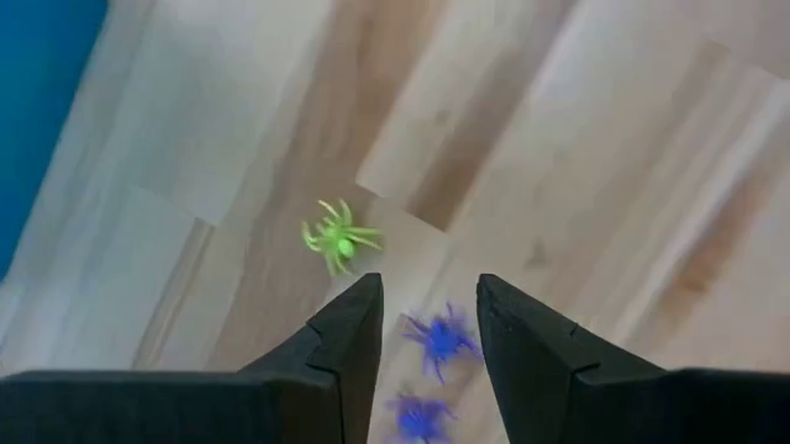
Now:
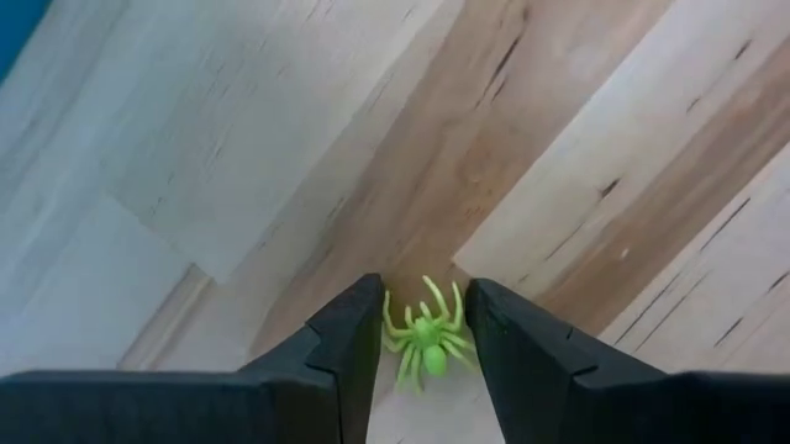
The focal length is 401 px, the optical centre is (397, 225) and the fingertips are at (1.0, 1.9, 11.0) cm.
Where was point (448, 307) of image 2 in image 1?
[339, 214]
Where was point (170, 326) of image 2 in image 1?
[190, 265]
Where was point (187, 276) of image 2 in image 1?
[195, 227]
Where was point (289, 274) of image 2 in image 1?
[256, 216]
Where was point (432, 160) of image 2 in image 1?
[330, 121]
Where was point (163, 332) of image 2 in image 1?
[185, 271]
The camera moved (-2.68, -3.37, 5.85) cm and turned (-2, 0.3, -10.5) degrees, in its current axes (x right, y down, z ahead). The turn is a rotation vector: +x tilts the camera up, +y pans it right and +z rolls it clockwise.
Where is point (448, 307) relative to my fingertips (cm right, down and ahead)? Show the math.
Match in image 1: (339, 214)
Lens distortion: small
With the camera's turn undone = (339, 214) rotated by (2, -0.3, 10.5) degrees = (341, 189)
Parallax in y = 189 − 307 = -118 px
Pixels from centre = 189 − 225 = -36 px
Depth = (focal length × move down − pixels from centre × move ahead) / parallax = (401 × (-3.37) − (-36) × 5.85) / (-118) = (-1351.37 − (-210.6)) / (-118) = -1140.77 / (-118) = 9.7 cm
Right of the camera = (x − centre x) × depth / focal length = (448 − 397) × 9.7 / 401 = 1.2 cm
Down from the camera = (y − centre y) × depth / focal length = (307 − 225) × 9.7 / 401 = 2.0 cm
From the fingertips = (right, down, depth) − fingertips = (1.2, 2.0, 9.7) − (1.0, 1.9, 11.0) = (0.2, 0.1, -1.3) cm
Between the fingers? yes
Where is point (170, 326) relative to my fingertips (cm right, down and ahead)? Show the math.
Match in image 1: (190, 265)
Lens distortion: small
With the camera's turn undone = (190, 265) rotated by (2, -0.3, 10.5) degrees = (185, 212)
Parallax in y = 212 − 326 = -114 px
Pixels from centre = 212 − 225 = -13 px
Depth = (focal length × move down − pixels from centre × move ahead) / parallax = (401 × (-3.37) − (-13) × 5.85) / (-114) = (-1351.37 − (-76.05)) / (-114) = -1275.32 / (-114) = 11.2 cm
Right of the camera = (x − centre x) × depth / focal length = (170 − 397) × 11.2 / 401 = -6.3 cm
Down from the camera = (y − centre y) × depth / focal length = (326 − 225) × 11.2 / 401 = 2.8 cm
From the fingertips = (right, down, depth) − fingertips = (-6.3, 2.8, 11.2) − (1.0, 1.9, 11.0) = (-7.3, 0.9, 0.2) cm
Between the fingers? no
